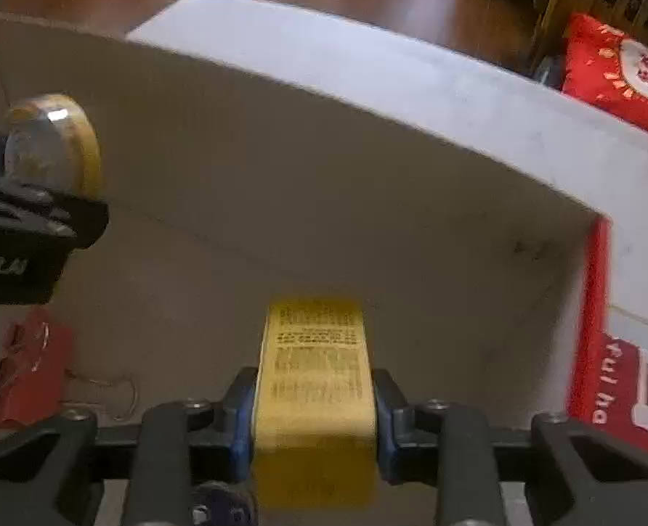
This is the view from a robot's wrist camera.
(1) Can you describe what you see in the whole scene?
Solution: I'm looking down into an open box with a plain interior, and my gripper is around a small yellow box with printed text. On the left there is a red clip with wire handles, a round object with a yellow edge and a black object. Outside the box there is a pale surface, a shiny red package and some wooden flooring.
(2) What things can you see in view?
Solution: I can see an open box, a small yellow box, a red clip, a round yellow-edged object, a black object, a red package and my gripper.
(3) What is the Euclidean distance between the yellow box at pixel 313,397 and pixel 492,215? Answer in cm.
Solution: about 10.7 centimeters
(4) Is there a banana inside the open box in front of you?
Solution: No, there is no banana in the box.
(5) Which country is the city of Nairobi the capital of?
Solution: Kenya
